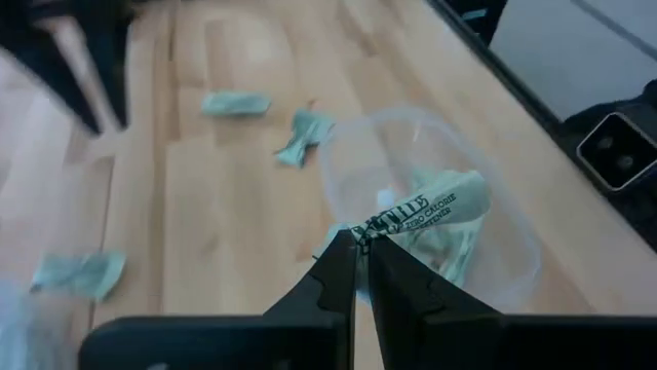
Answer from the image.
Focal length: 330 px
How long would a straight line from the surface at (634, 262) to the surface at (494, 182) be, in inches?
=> 3.9 inches
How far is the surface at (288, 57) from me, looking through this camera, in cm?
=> 35.8 centimeters
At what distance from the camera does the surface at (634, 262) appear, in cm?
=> 21.4 centimeters
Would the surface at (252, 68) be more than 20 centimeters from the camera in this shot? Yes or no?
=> yes
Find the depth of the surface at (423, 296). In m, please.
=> 0.065 meters
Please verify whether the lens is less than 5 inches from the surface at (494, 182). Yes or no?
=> no
